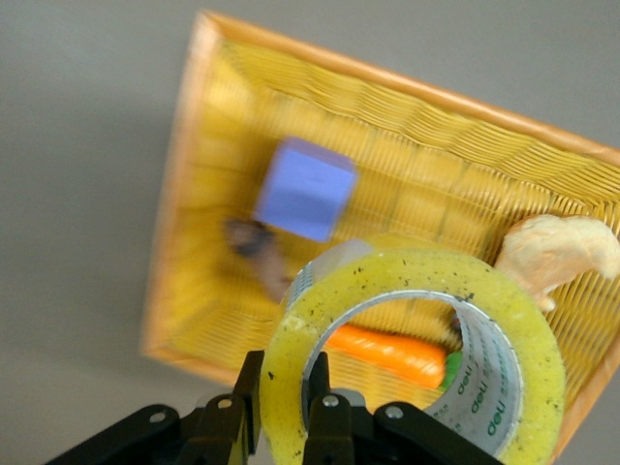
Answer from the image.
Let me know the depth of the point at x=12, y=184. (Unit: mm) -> 363 millimetres
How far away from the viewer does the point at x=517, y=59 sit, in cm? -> 31.5 centimetres
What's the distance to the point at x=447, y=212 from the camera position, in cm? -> 34.4 centimetres
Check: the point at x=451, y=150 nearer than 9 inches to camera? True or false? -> false
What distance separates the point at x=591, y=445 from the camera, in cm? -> 40.4 centimetres
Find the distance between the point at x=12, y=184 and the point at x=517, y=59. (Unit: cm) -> 48.1 centimetres
